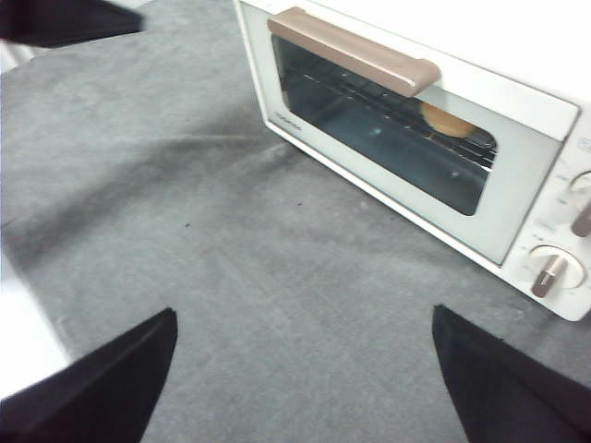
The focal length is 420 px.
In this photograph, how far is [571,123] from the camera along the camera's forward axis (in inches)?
8.53

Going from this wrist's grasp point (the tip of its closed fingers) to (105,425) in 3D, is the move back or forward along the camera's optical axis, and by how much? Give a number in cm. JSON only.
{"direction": "back", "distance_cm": 3.6}

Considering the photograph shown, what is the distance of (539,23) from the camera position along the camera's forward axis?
0.24 metres

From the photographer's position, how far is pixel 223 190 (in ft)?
1.54

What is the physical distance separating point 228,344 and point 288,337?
5.2 cm

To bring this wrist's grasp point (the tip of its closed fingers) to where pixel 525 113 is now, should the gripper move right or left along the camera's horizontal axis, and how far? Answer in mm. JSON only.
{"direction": "right", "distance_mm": 122}

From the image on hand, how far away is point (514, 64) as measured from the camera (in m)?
0.22

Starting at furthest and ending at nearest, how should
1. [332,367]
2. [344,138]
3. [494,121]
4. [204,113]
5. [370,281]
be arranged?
[204,113] > [344,138] > [370,281] > [332,367] > [494,121]

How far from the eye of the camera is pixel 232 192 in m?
0.47

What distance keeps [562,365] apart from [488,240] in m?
0.11

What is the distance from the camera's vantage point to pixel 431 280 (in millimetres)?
376

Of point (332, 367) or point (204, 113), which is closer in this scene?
point (332, 367)

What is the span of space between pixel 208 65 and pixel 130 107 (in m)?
0.13

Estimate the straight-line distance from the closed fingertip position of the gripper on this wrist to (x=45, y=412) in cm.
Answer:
6.9

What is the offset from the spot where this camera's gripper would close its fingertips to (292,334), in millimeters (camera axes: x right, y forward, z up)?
(-10, 236, -69)

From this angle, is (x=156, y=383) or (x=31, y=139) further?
(x=31, y=139)

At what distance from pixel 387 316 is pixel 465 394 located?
0.869 feet

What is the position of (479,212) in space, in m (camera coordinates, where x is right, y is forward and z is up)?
(0.135, 0.319, 0.006)

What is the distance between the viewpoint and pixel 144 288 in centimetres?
40.3

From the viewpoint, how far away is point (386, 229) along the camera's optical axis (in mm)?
414

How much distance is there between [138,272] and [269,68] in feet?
0.78

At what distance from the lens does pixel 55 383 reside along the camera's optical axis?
8.1cm

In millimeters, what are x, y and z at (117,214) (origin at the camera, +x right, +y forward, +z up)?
(-206, 465, 6)

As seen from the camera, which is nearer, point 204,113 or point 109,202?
point 109,202

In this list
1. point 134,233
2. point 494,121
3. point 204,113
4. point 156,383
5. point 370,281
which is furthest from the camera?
point 204,113

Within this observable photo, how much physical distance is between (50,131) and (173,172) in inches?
8.46

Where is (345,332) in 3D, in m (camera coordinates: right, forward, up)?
(0.037, 0.356, -0.096)
